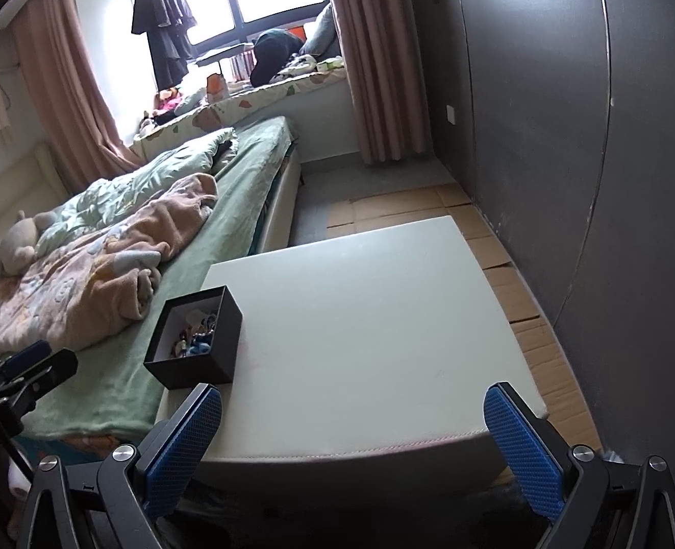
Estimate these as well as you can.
<question>Depth to the point at (108, 330), please.</question>
<answer>Roughly 0.456 meters.</answer>
<question>nearer the camera? the point at (495, 257) or the point at (412, 230)</question>
<answer>The point at (412, 230), by the look of it.</answer>
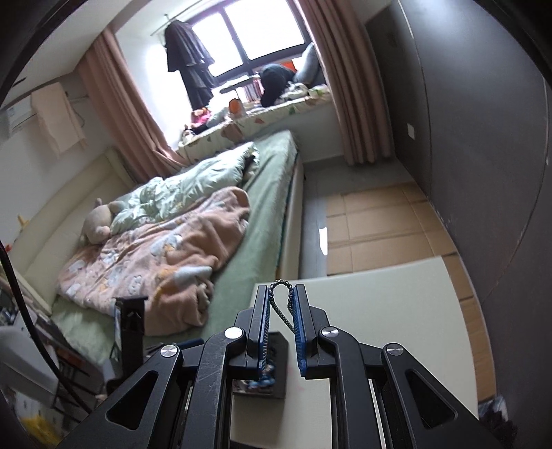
<question>Depth to the point at (224, 190), please.</question>
<answer>Roughly 0.815 meters.</answer>
<question>nearer the camera? the point at (291, 345) or the point at (443, 248)</question>
<answer>The point at (291, 345), by the look of it.</answer>
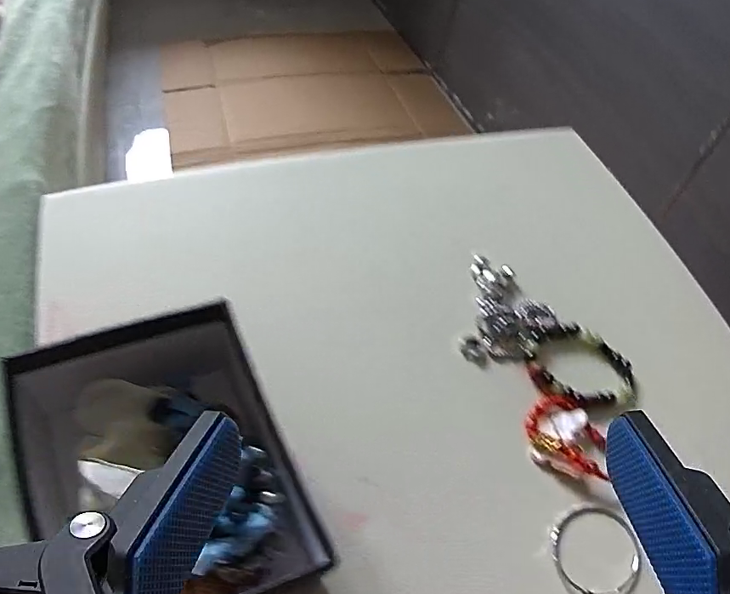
<question>Depth to the point at (342, 542), please.</question>
<answer>Roughly 0.215 meters.</answer>
<question>nearer the camera? the point at (125, 234) or the point at (355, 436)</question>
<answer>The point at (355, 436), by the look of it.</answer>
